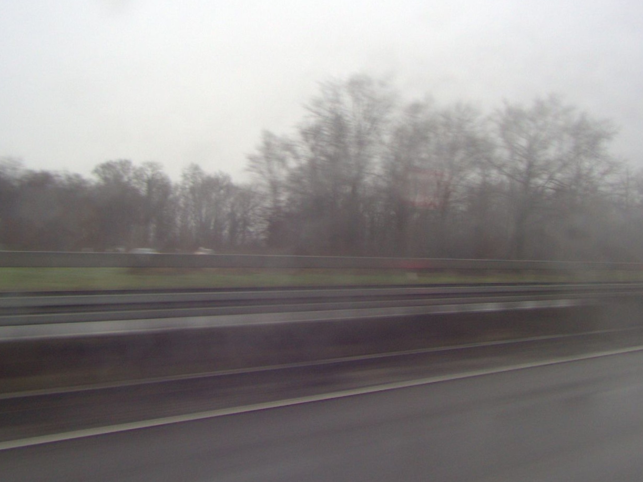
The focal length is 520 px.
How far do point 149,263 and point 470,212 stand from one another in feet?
19.4

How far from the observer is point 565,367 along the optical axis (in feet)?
24.6

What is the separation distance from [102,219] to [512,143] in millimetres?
6954

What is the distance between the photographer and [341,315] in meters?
9.75

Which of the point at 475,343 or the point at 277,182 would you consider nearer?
the point at 475,343

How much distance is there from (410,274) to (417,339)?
2112cm

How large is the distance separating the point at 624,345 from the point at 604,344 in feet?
1.85

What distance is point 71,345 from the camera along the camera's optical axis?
6.19 meters

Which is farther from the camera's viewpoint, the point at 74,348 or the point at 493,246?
the point at 493,246

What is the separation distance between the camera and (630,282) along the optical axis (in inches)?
559

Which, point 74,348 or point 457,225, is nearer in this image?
point 74,348

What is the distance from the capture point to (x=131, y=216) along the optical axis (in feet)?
21.4

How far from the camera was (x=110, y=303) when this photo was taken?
20.2ft

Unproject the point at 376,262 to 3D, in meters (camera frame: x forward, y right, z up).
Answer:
(9.08, 0.93, -0.36)

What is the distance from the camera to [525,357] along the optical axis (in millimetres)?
7996

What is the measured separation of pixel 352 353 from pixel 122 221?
11.7ft

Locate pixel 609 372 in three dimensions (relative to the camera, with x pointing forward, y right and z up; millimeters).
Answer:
(7065, 3663, -1635)

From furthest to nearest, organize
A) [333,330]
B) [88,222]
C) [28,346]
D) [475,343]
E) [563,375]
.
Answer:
[475,343], [333,330], [563,375], [88,222], [28,346]

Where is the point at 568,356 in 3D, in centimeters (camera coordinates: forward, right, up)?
(855, 383, -175)

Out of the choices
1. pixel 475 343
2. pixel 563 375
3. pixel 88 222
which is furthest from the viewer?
pixel 475 343

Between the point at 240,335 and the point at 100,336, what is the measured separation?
2043 mm

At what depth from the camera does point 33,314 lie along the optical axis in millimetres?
5597

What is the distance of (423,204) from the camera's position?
10037mm
